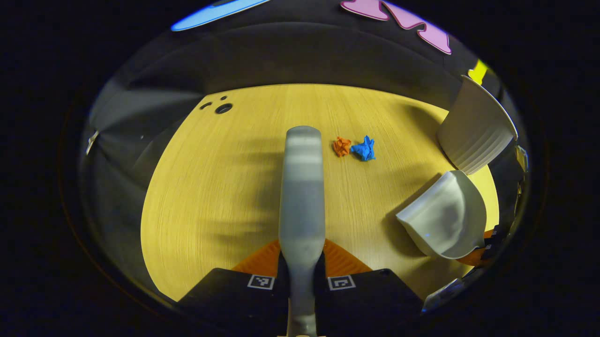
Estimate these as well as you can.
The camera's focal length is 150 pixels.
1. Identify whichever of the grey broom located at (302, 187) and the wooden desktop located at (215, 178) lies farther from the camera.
the wooden desktop
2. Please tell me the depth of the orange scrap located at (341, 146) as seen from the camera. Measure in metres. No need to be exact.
0.24 meters
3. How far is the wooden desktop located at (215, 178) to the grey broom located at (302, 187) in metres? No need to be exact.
0.18 meters
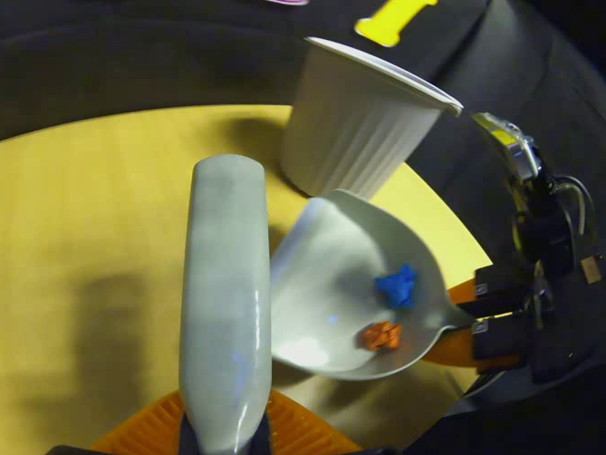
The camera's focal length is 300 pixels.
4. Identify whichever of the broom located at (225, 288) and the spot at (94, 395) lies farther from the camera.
the spot at (94, 395)
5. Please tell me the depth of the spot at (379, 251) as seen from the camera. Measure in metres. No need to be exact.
0.29 meters
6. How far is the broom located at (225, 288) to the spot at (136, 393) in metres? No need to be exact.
0.14 meters
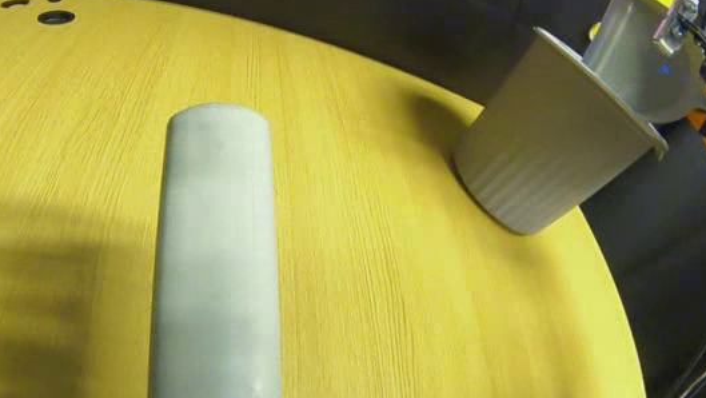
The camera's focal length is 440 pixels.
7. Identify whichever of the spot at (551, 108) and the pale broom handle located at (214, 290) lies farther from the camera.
the spot at (551, 108)
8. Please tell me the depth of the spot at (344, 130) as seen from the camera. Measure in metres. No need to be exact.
0.53 meters
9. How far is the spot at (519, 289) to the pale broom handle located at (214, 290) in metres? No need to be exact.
0.49 meters
